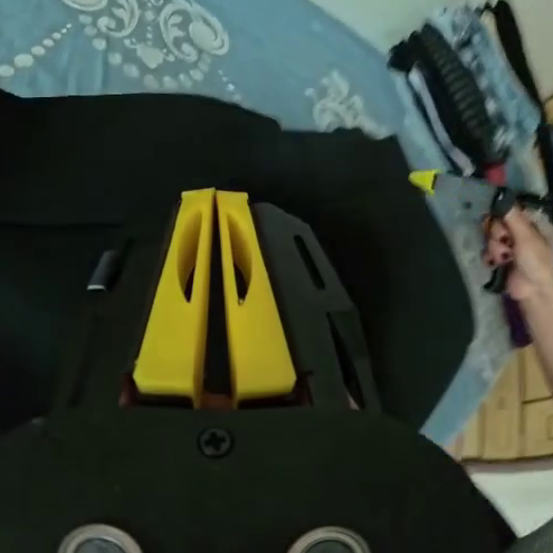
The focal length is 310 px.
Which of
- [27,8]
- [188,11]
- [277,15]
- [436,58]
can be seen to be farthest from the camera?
[436,58]

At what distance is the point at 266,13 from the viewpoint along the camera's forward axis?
55.8 cm

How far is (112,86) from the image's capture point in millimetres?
301

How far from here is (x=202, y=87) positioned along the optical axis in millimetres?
396

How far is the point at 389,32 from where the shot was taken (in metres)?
0.94

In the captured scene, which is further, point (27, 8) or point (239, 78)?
point (239, 78)

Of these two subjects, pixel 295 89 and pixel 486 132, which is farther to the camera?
pixel 486 132

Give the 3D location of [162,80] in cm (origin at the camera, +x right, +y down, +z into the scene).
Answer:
(-15.2, -26.6, 35.3)

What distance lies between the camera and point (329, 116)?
23.63 inches

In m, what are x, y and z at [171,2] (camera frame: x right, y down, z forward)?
(-0.168, -0.473, 0.385)

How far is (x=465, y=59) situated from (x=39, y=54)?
1.15m

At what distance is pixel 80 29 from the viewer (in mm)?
274

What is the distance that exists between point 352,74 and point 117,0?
653 mm

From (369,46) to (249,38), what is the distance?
71.4 centimetres

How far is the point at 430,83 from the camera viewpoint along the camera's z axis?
883mm

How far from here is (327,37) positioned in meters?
0.73

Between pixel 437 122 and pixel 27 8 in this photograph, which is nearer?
pixel 27 8

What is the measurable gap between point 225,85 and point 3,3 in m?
0.36

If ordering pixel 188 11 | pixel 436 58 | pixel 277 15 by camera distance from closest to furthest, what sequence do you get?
pixel 188 11, pixel 277 15, pixel 436 58

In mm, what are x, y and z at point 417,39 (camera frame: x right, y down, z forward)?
(561, -804, 875)

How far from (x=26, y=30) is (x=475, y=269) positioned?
1.22 meters

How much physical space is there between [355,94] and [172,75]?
541 millimetres

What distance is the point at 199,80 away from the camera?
39.5 cm
